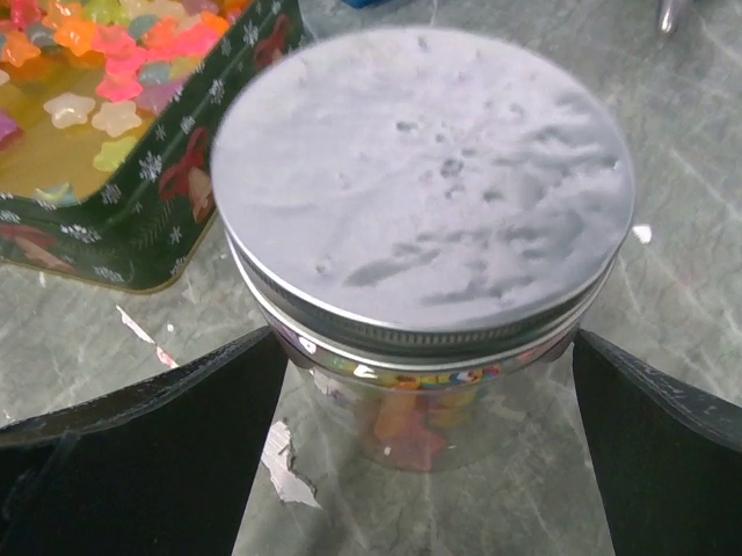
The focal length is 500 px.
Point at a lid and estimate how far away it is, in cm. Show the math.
Pixel: (422, 168)
Edges: (215, 188), (633, 188)
Apparent size = 633 - 215 = 418 px
Real size ≈ 7.9 cm
Depth = focal length * real size / apparent size = 500 * 7.9 / 418 = 9.4 cm
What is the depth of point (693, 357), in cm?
19.5
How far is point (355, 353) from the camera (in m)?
0.085
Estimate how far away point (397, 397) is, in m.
0.099
